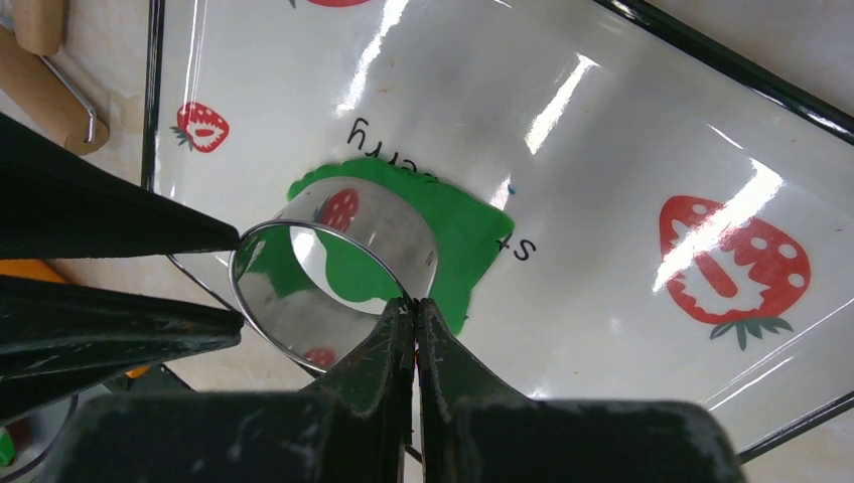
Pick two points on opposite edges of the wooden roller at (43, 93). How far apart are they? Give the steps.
Actual span: about 3.2 cm
Edge pixels: (25, 112), (59, 78)
Span in the image = sqrt((59 - 25)^2 + (112 - 78)^2) = 48 px
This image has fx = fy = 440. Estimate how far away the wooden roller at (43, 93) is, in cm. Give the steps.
Distance from the camera = focal length * actual span / span in the image = 440 * 3.2 / 48 = 29.3 cm
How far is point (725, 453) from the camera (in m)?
0.032
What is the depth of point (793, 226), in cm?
15.3
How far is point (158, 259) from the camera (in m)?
0.349
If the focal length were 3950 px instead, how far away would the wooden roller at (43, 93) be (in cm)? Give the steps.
Distance from the camera = focal length * actual span / span in the image = 3950 * 3.2 / 48 = 263.3 cm
